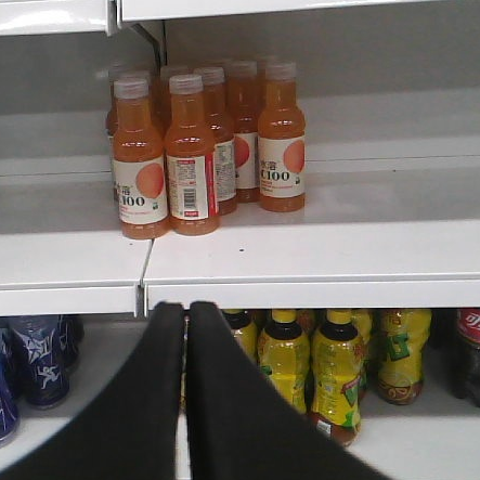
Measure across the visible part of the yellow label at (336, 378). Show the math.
Physical size ~ 5.4 cm
Opposite edges: (315, 378), (359, 378)
Apparent size = 359 - 315 = 44 px
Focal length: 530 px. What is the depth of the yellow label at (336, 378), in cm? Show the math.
Distance = focal length * physical size / apparent size = 530 * 5.4 / 44 = 65.0 cm
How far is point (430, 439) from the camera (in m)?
0.722
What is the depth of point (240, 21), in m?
0.808
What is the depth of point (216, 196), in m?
0.680
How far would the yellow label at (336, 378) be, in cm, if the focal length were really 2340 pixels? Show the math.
Distance = focal length * physical size / apparent size = 2340 * 5.4 / 44 = 287.2 cm
